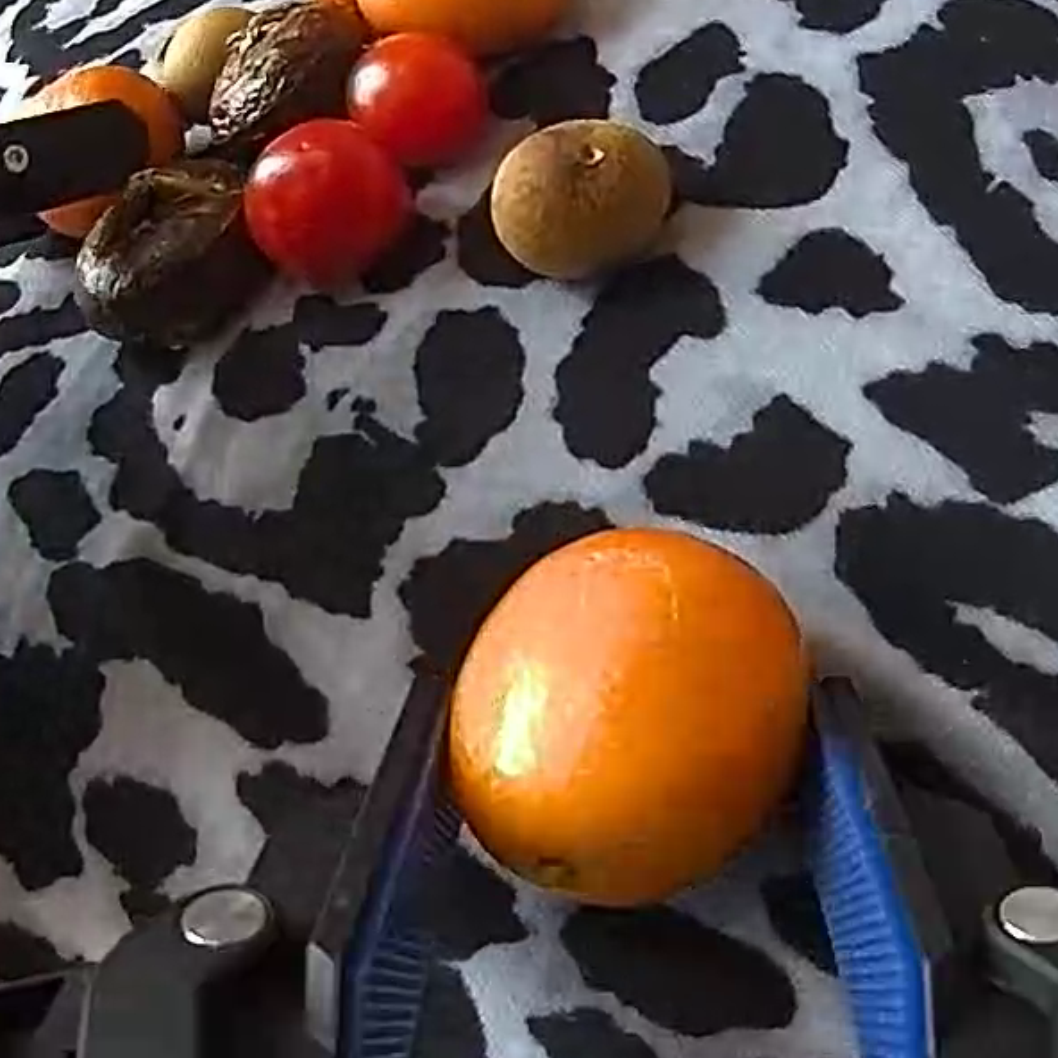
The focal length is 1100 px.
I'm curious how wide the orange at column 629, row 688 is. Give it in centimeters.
3.5

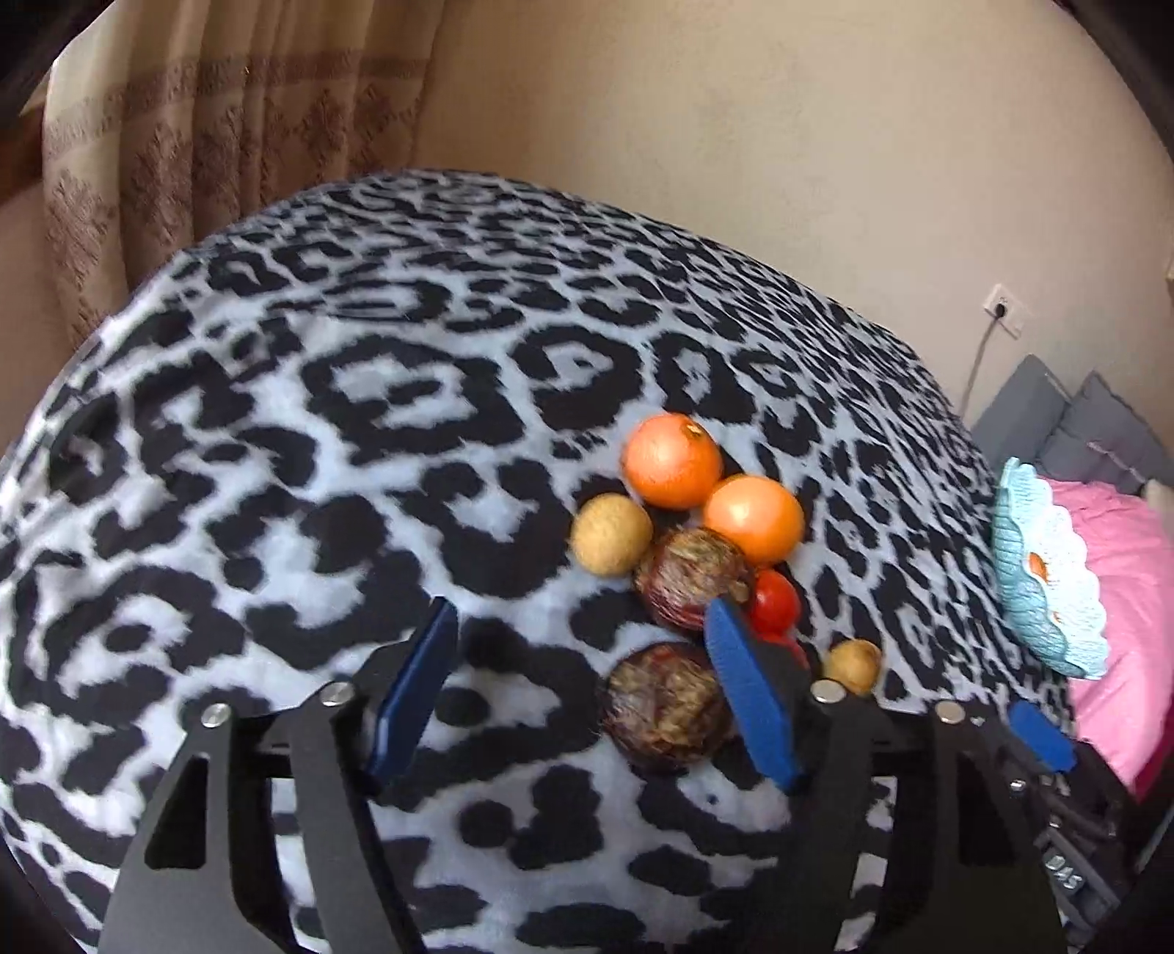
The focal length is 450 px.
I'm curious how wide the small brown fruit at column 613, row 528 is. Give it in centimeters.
2.6

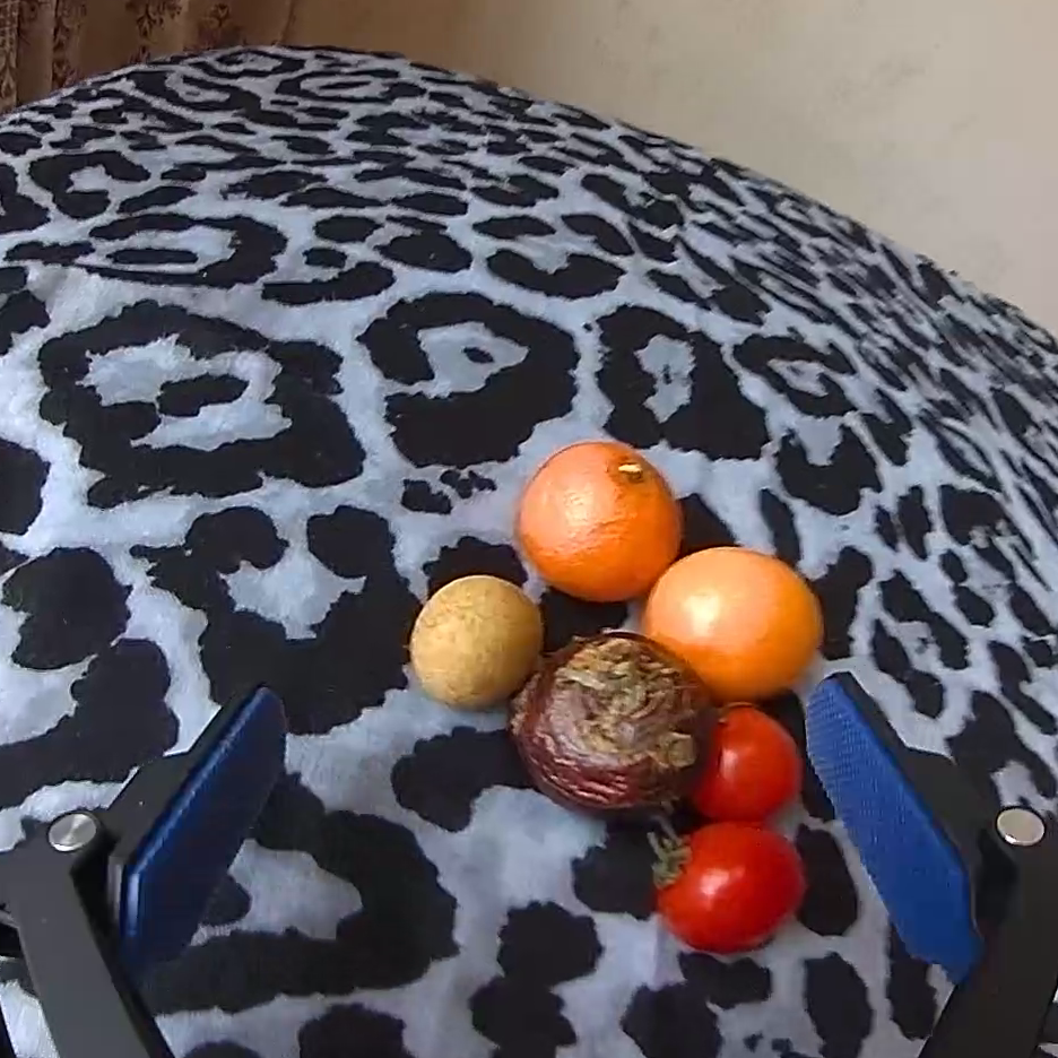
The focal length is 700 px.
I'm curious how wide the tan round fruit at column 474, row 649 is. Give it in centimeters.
2.5

